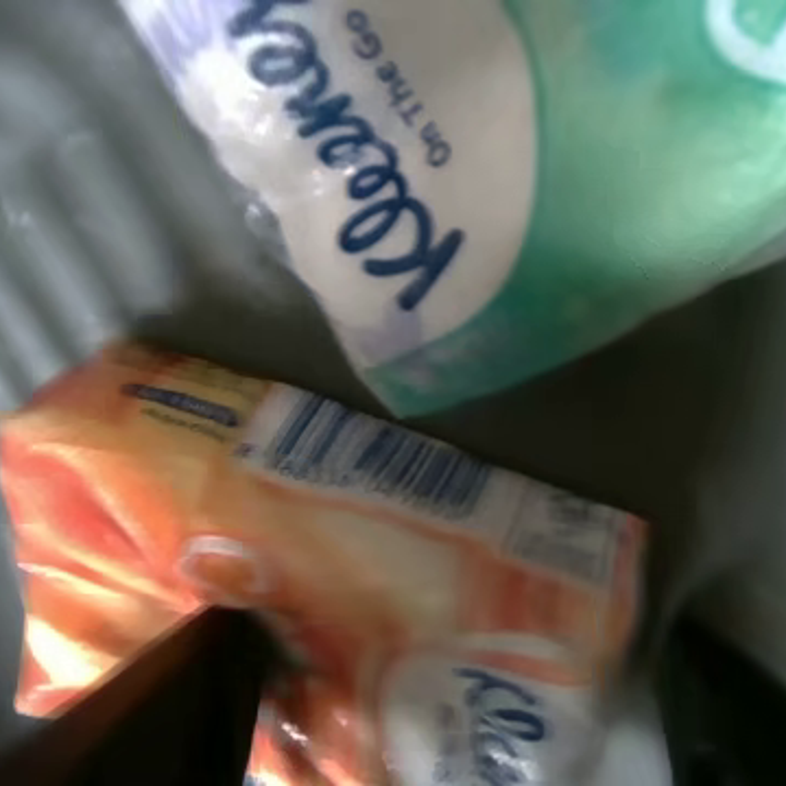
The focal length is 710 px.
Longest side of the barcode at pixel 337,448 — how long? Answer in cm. approx. 2.4 cm
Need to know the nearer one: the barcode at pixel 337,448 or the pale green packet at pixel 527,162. the pale green packet
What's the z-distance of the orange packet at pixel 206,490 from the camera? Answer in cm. approx. 7.1 cm
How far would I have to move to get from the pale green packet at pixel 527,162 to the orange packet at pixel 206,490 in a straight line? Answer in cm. approx. 4.5 cm
